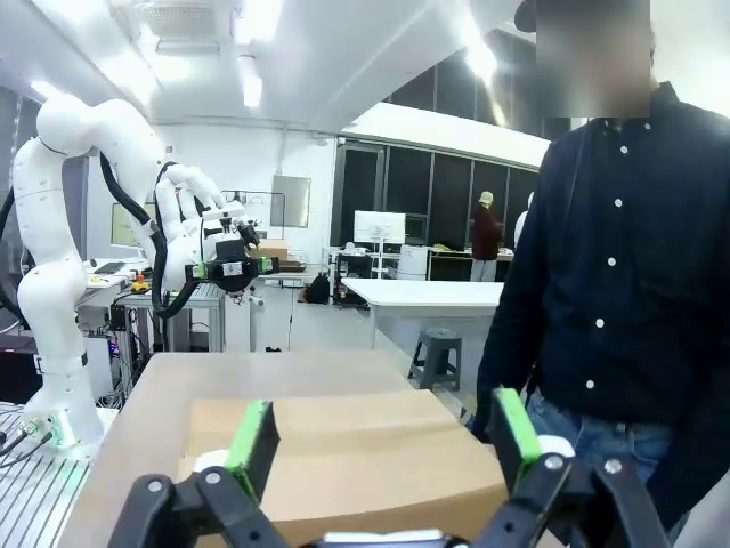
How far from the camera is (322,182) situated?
17.701 feet

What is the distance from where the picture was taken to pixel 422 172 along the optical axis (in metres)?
5.60

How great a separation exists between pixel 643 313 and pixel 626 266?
2.56 inches

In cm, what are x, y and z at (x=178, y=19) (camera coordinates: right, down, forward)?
(-134.5, -190.0, 232.1)

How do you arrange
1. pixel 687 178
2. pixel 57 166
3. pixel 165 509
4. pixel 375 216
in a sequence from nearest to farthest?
pixel 165 509
pixel 687 178
pixel 57 166
pixel 375 216

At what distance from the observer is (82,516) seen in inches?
14.14

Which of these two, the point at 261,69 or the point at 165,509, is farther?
the point at 261,69

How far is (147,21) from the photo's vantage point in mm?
2235

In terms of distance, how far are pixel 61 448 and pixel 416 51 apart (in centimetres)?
330.7

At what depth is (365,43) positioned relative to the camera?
283.0cm

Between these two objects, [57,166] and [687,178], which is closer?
[687,178]

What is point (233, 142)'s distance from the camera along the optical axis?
4.99m

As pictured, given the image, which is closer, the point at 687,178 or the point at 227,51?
the point at 687,178

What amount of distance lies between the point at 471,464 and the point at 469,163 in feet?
18.99

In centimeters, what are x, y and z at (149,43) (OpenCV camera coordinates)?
(-173.3, -193.1, 259.9)

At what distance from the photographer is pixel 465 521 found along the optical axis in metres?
0.37

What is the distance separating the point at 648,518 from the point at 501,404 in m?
0.06

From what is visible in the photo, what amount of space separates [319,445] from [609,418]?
40.3 cm

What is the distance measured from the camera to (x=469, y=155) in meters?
5.64

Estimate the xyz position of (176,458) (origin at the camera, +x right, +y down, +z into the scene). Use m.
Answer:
(-0.279, 0.257, 0.527)

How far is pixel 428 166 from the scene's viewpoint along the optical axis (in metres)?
5.59

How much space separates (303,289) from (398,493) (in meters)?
5.06

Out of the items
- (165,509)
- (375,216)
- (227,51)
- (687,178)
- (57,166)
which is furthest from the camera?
(375,216)
